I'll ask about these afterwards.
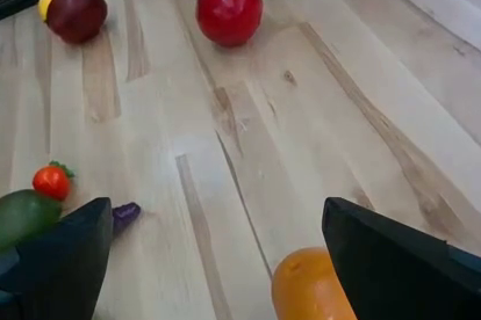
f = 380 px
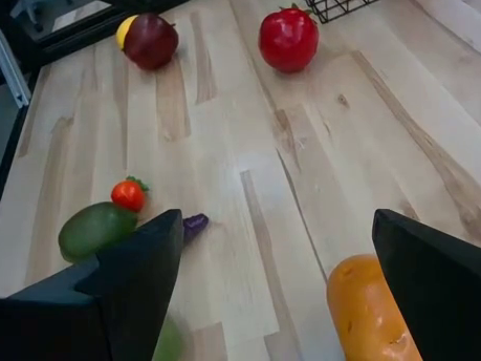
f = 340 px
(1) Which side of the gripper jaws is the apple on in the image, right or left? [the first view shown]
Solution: left
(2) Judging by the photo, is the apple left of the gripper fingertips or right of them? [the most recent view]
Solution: left
